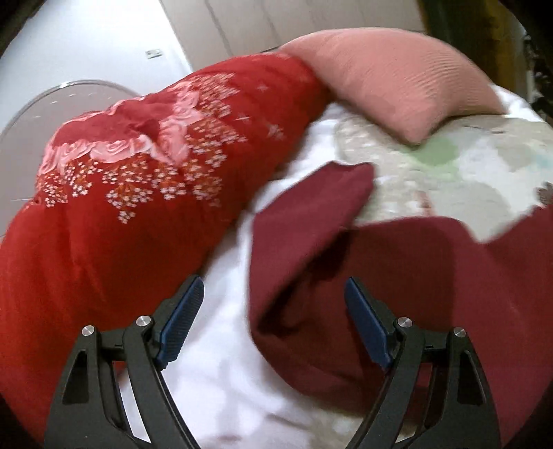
Give me the depth of the red floral duvet at pixel (131, 179). Use centimetres. Answer in a sentence. -> The red floral duvet at pixel (131, 179) has a depth from the camera of 14.1 cm.
Please estimate how far the red floral duvet at pixel (131, 179) lies from point (127, 121). Use centimetres. Answer in a sentence. -> The estimated distance from point (127, 121) to the red floral duvet at pixel (131, 179) is 12.4 cm.
Point (127, 121) is how far from the camera in centimetres? Answer in a sentence. -> Point (127, 121) sits 19.2 cm from the camera.
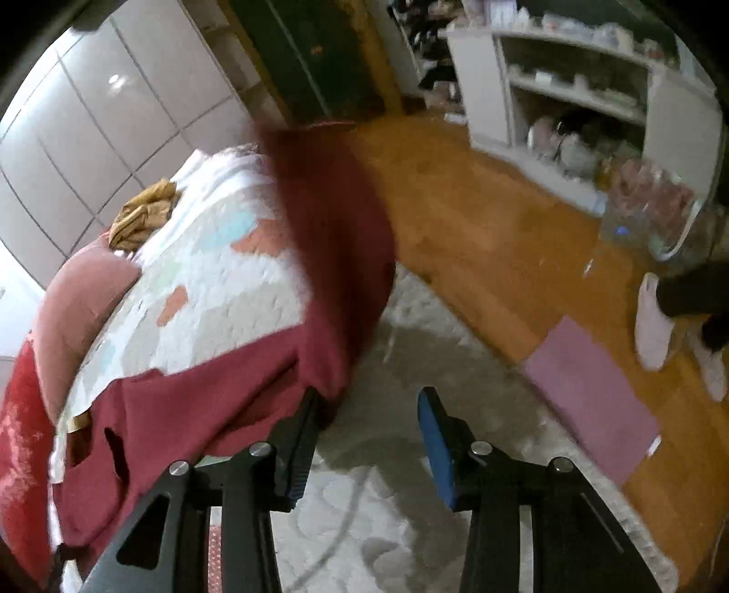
Give me the depth of the mustard cloth at pixel (141, 218). Use centimetres. Answer in a sentence. -> The mustard cloth at pixel (141, 218) has a depth from the camera of 55.7 cm.
Please estimate how far the pale rug at pixel (387, 502) lies from the wooden floor at pixel (478, 228). Use centimetres. Answer in a sentence. -> The estimated distance from the wooden floor at pixel (478, 228) to the pale rug at pixel (387, 502) is 96.7 cm.
Point (567, 339) is how far from the camera in centimetres? Answer in a sentence. -> Point (567, 339) sits 56.6 cm from the camera.
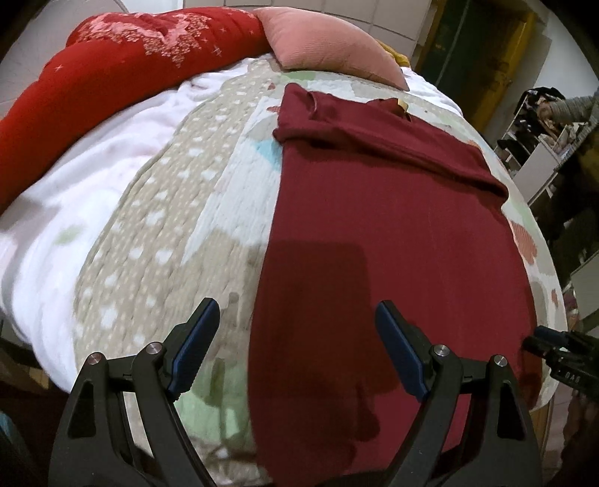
Give me the depth of point (198, 211). Use centimetres. Answer in a sentence. -> Point (198, 211) has a depth from the camera of 18.3 cm.
Please estimate how far the maroon shirt at pixel (374, 232) lies from the quilt at pixel (157, 210). Use centimetres. Answer in a sentence. -> The estimated distance from the quilt at pixel (157, 210) to the maroon shirt at pixel (374, 232) is 19.2 cm.
Point (264, 314) is how far from the camera in centimetres? Answer in a sentence. -> Point (264, 314) sits 14.2 cm from the camera.
